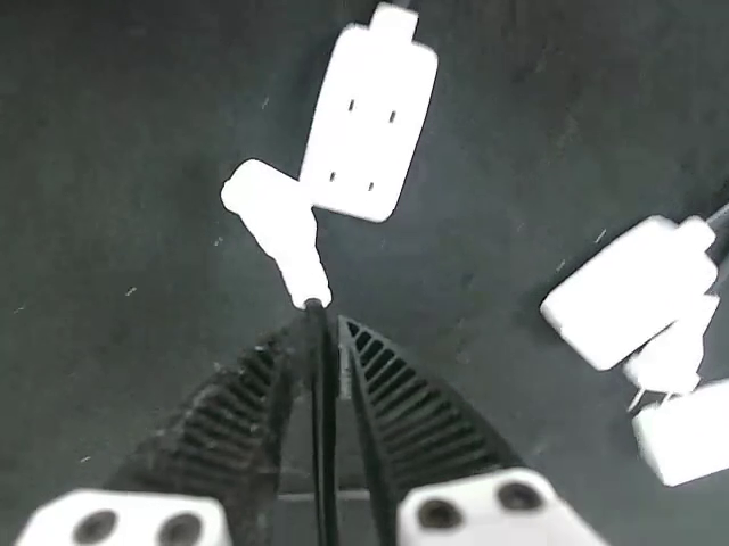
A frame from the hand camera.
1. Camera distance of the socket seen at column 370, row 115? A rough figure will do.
About 6 inches.
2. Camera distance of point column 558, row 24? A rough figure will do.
About 6 inches.
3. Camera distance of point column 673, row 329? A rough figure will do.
About 8 inches.
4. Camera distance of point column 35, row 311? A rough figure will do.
About 7 inches.
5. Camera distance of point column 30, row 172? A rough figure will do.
About 7 inches.
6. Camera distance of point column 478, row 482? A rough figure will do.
About 3 inches.
